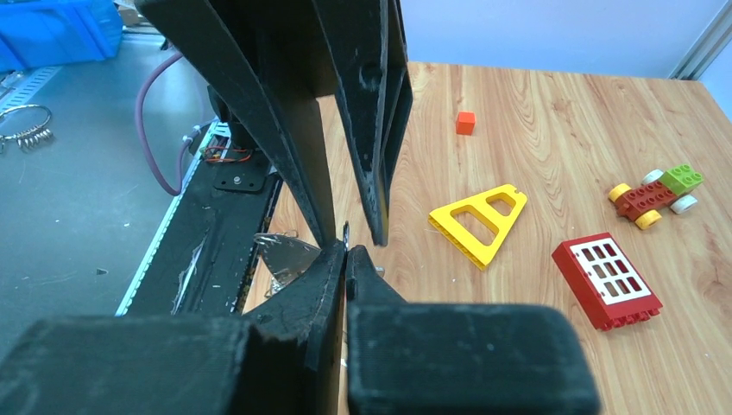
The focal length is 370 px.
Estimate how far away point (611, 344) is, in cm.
39.4
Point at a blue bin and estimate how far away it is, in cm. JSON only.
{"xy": [57, 32], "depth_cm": 65.0}
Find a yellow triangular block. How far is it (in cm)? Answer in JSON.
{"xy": [476, 205], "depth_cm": 48.7}
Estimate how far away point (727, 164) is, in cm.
55.2
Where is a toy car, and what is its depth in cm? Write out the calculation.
Pixel: (666, 186)
Endpoints: (618, 212), (702, 176)
Span in pixels = √((702 - 618)² + (212 - 176)²) = 91 px
True span ≈ 11.0 cm
Distance = focal length · true span / span in pixels = 370 · 11.0 / 91 = 44.7 cm
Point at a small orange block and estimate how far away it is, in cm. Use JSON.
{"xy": [466, 117], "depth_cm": 57.9}
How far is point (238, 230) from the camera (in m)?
0.48
